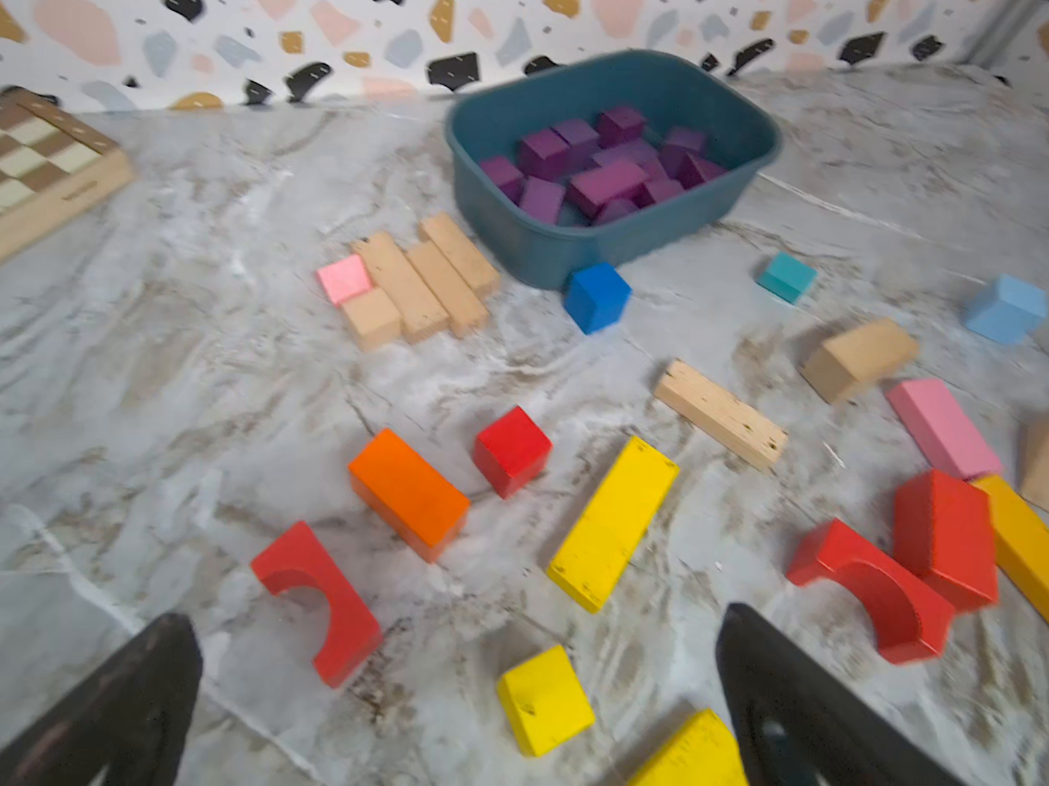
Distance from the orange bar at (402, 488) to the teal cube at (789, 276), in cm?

It's about 31.2 centimeters.

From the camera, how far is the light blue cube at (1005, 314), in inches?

Roughly 14.0 inches.

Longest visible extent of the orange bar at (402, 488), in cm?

It comes to about 5.8 centimeters.

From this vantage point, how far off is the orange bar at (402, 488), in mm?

The orange bar at (402, 488) sits about 249 millimeters away.

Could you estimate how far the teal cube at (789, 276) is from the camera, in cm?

I'd estimate 37.4 centimeters.

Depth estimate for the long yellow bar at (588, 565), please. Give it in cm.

It's roughly 24.8 centimeters from the lens.

